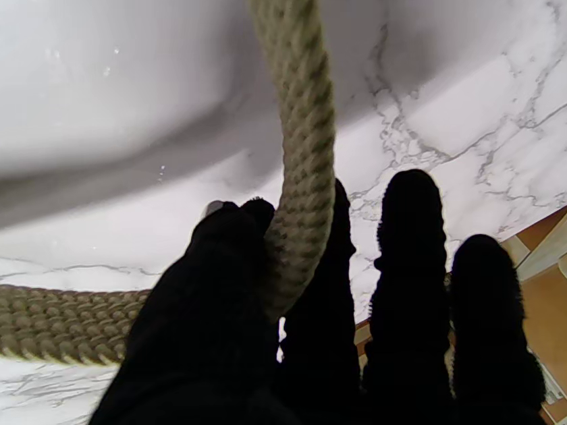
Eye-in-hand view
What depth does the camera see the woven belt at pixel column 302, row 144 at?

3.7 in.

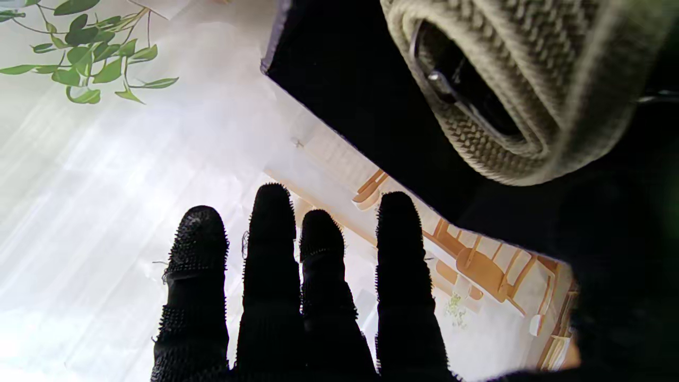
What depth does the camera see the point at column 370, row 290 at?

18.1 in.

